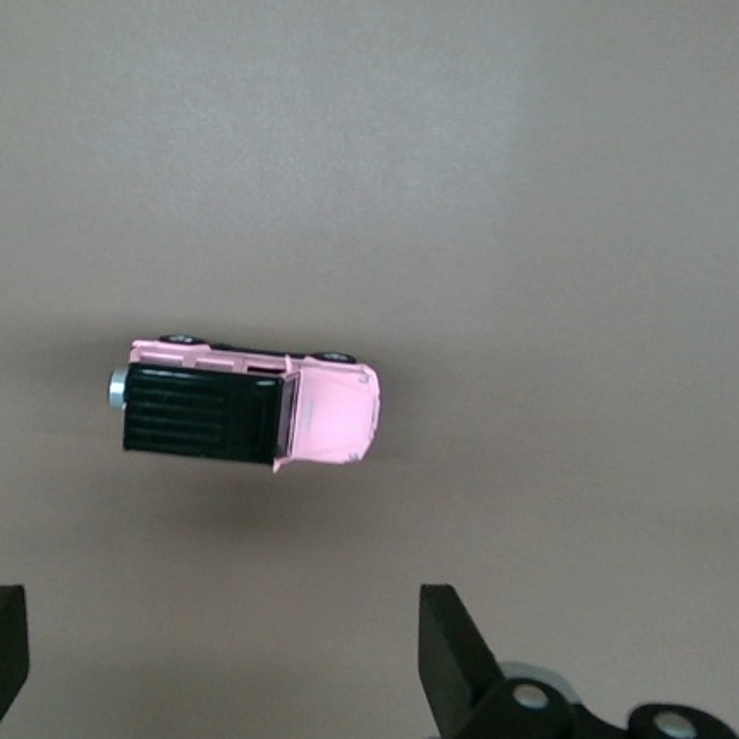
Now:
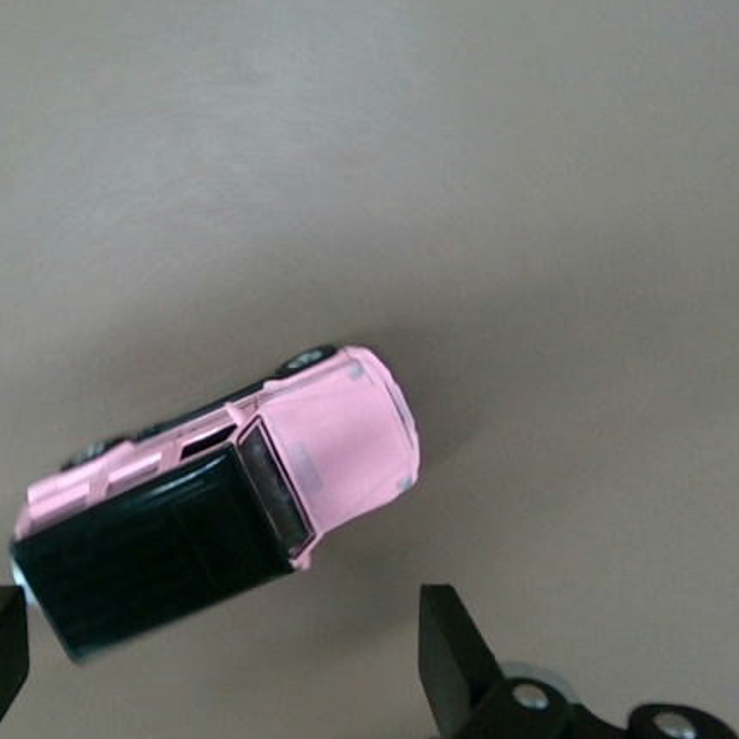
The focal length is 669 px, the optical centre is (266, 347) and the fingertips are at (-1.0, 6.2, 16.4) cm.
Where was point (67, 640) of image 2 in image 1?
[128, 433]
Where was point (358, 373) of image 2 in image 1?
[364, 381]
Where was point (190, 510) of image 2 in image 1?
[240, 401]
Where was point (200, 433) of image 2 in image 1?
[260, 363]
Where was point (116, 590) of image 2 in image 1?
[173, 421]
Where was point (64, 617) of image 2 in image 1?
[134, 421]
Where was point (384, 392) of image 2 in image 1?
[371, 399]
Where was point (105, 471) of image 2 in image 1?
[194, 354]
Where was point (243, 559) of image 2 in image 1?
[251, 444]
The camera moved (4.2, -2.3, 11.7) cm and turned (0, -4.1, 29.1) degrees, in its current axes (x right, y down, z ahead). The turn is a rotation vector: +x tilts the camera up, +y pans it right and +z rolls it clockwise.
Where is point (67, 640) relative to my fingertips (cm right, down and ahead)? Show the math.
In image 1: (128, 433)
Lens distortion: small
Corrected for the turn = (128, 433) rotated by (0, 4.1, -29.1) degrees = (234, 476)
Parallax in x = 234 - 67 = 167 px
Pixels from centre = 234 - 266 = -32 px
Depth = (focal length * move right - pixels from centre * move ahead) / parallax = (669 * 4.2 - (-32) * 11.7) / 167 = (2809.8 - (-374.4)) / 167 = 3184.2 / 167 = 19.1 cm
Right of the camera = (x - centre x) * depth / focal length = (67 - 266) * 19.1 / 669 = -5.7 cm
Down from the camera = (y - centre y) * depth / focal length = (640 - 347) * 19.1 / 669 = 8.4 cm
Offset = (right, down, depth) - fingertips = (-5.7, 8.4, 19.1) - (-1.0, 6.2, 16.4) = (-4.7, 2.2, 2.7) cm
Between the fingers? no
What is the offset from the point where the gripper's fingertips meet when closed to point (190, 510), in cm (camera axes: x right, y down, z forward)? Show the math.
In image 1: (240, 401)
Lens distortion: small
Corrected for the turn = (240, 401) rotated by (0, 4.1, -29.1) degrees = (315, 395)
Parallax in x = 315 - 190 = 125 px
Pixels from centre = 315 - 266 = 49 px
Depth = (focal length * move right - pixels from centre * move ahead) / parallax = (669 * 4.2 - 49 * 11.7) / 125 = (2809.8 - 573.3) / 125 = 2236.5 / 125 = 17.9 cm
Right of the camera = (x - centre x) * depth / focal length = (190 - 266) * 17.9 / 669 = -2.0 cm
Down from the camera = (y - centre y) * depth / focal length = (510 - 347) * 17.9 / 669 = 4.4 cm
Offset = (right, down, depth) - fingertips = (-2.0, 4.4, 17.9) - (-1.0, 6.2, 16.4) = (-1.0, -1.8, 1.5) cm
Between the fingers? no
